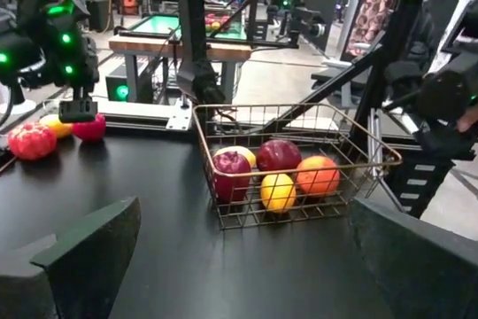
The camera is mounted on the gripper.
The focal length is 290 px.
1. How much reach is still needed along the approach axis to get level with the apple at (279, 156) (centimetres)? No need to be exact. Digits only.
38
2. Tell me which way, left or right, the TCP should go for the apple at (279, 156).
right
